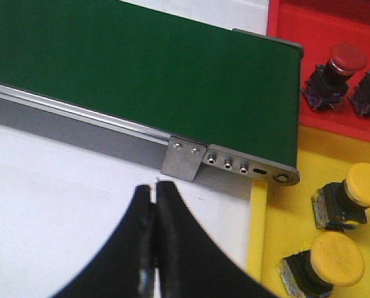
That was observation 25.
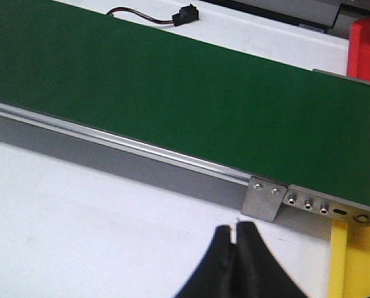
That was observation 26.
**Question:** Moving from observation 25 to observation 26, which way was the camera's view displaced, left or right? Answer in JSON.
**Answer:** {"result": "left"}

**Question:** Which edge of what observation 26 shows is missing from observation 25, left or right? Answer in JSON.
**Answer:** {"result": "left"}

